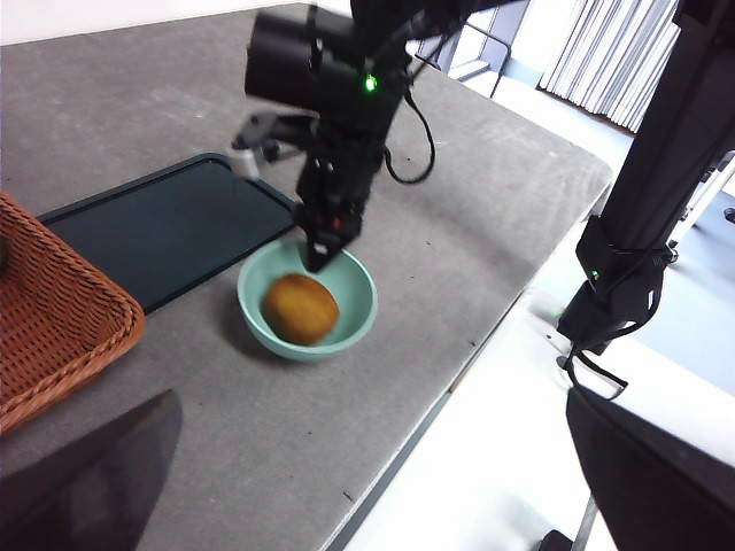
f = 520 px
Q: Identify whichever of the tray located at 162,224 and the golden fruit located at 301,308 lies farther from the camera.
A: The tray.
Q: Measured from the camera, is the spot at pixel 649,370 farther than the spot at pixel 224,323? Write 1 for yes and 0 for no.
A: 1
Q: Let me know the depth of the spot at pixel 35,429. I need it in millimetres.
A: Roughly 383 millimeters.
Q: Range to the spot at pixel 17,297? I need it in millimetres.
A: Roughly 446 millimeters.
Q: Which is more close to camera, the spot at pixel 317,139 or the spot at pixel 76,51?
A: The spot at pixel 317,139.
